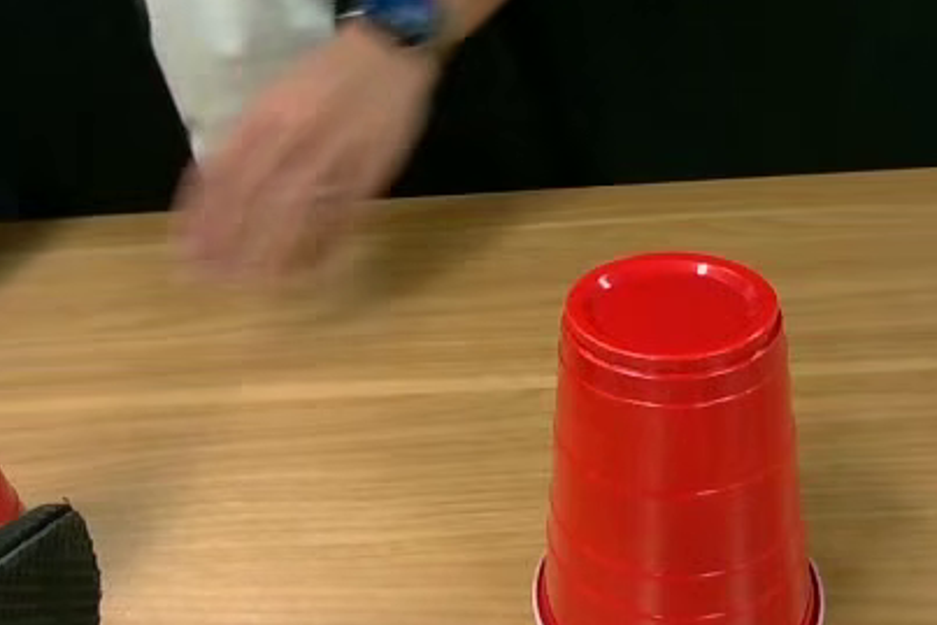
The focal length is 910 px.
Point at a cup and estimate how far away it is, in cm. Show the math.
Location: (675, 588)
Opposite edges: (552, 501), (796, 466)
Size in the image = √((796 − 552)² + (501 − 466)²) = 246 px
True size ≈ 7.3 cm
Depth = focal length × true size / size in the image = 910 × 7.3 / 246 = 27.0 cm
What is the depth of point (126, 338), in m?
0.503
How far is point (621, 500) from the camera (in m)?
0.255
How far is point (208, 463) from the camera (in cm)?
39.6
